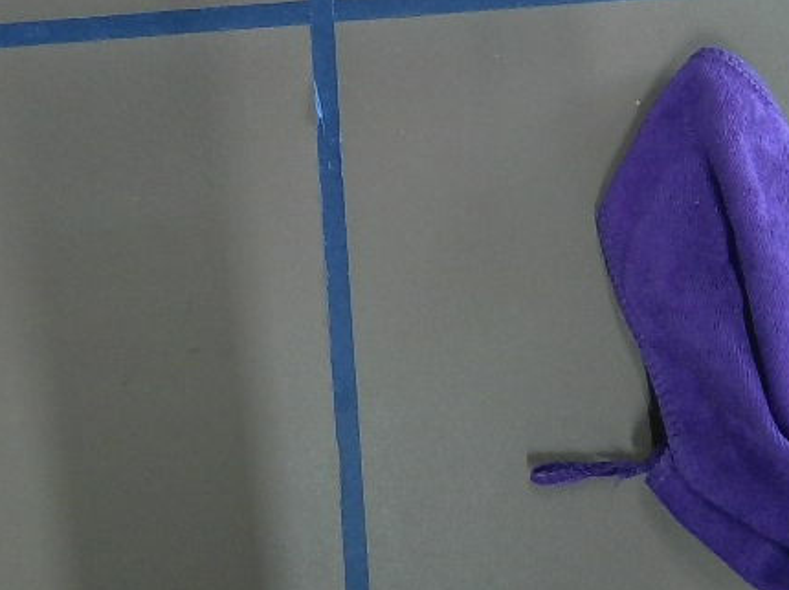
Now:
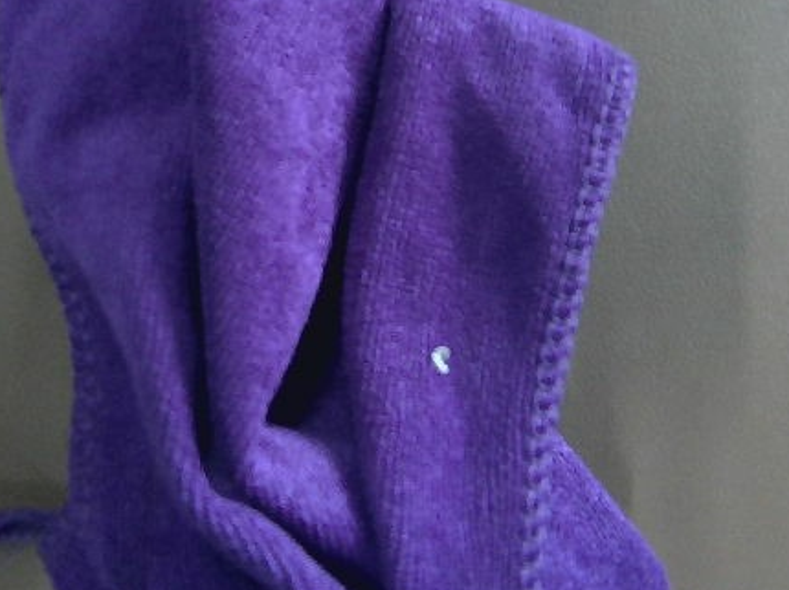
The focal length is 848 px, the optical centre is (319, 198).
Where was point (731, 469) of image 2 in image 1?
out of view
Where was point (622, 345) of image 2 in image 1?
out of view
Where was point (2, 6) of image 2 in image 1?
[622, 212]
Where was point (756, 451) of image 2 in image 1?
out of view
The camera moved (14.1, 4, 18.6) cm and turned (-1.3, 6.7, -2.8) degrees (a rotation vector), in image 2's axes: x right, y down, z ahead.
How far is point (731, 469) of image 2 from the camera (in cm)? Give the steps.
In image 1: out of view, so can't triangulate
Depth ≈ 19.4 cm
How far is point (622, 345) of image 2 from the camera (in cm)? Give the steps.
In image 1: out of view, so can't triangulate
Depth ≈ 19.0 cm
